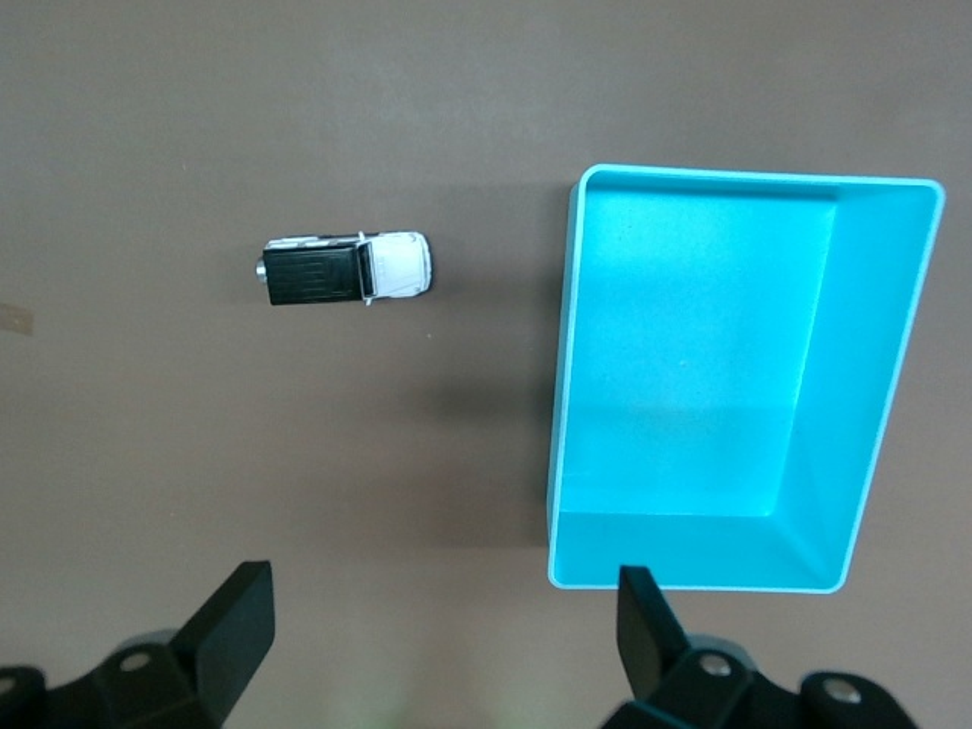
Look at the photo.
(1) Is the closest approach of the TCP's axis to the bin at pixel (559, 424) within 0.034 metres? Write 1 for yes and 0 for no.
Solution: 0
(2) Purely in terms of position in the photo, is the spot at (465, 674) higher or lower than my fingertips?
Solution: lower
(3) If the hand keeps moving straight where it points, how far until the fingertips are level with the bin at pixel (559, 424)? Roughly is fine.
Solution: 0.28 metres
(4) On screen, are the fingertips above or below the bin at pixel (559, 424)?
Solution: below
